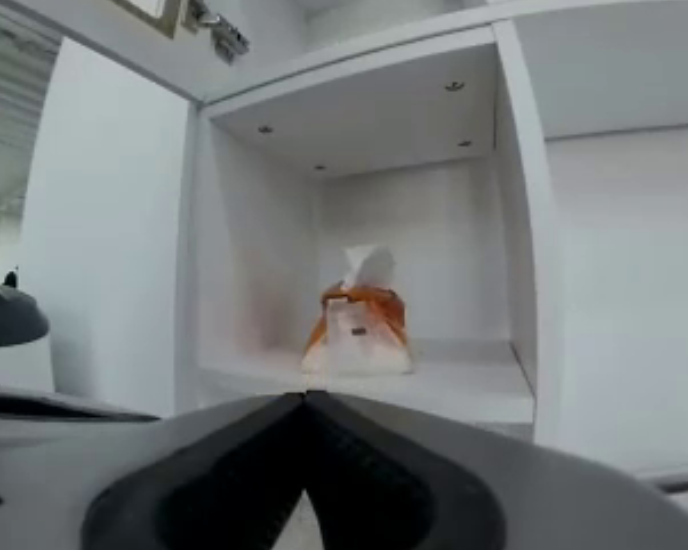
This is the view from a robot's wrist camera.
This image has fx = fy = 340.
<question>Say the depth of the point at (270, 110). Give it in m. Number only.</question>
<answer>0.285</answer>
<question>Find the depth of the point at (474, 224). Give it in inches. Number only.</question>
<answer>17.0</answer>
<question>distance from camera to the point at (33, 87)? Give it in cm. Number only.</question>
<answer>176.1</answer>
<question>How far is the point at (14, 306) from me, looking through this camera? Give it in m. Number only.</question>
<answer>0.553</answer>
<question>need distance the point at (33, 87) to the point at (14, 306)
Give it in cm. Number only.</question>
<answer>251.7</answer>
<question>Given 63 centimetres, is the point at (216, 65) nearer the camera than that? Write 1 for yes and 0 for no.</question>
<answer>1</answer>
